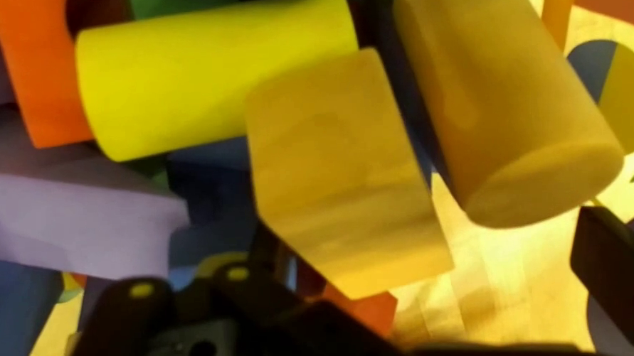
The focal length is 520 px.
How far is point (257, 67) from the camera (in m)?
0.14
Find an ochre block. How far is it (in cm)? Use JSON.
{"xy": [338, 151], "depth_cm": 12.3}
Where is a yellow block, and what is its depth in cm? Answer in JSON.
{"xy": [208, 74], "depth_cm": 13.7}
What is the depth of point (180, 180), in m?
0.17
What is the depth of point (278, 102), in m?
0.14
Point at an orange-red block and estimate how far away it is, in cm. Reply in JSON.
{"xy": [35, 52], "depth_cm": 15.6}
